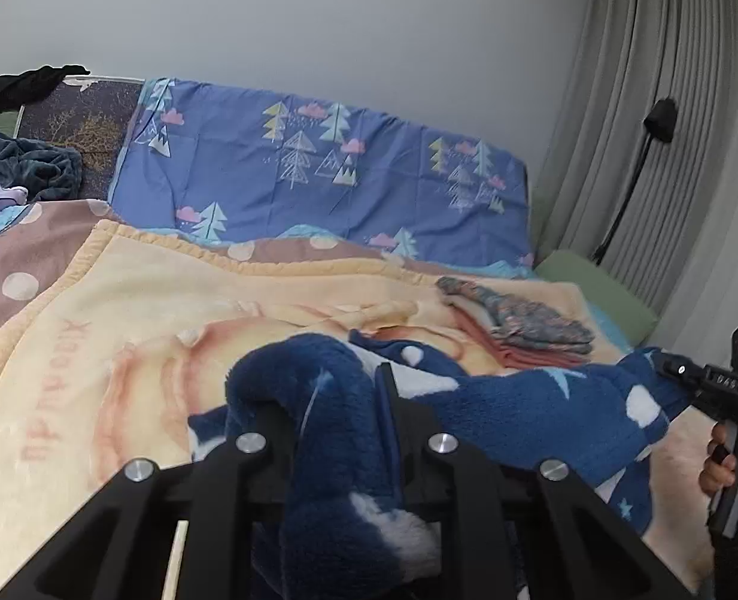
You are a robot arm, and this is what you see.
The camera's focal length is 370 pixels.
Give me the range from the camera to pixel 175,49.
~0.917 m

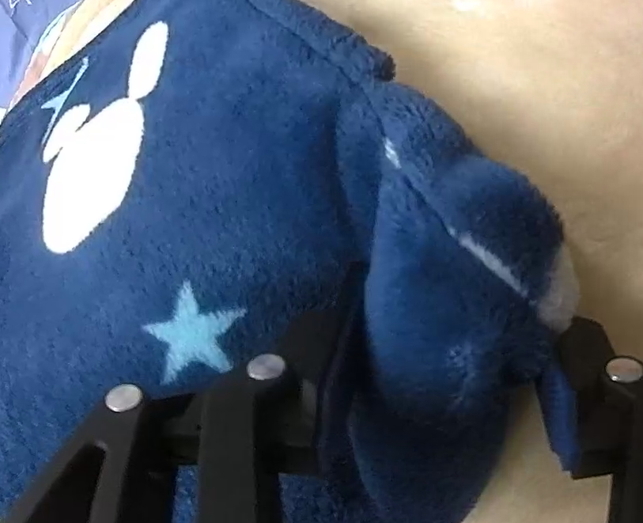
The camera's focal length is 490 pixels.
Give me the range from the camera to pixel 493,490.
~0.109 m

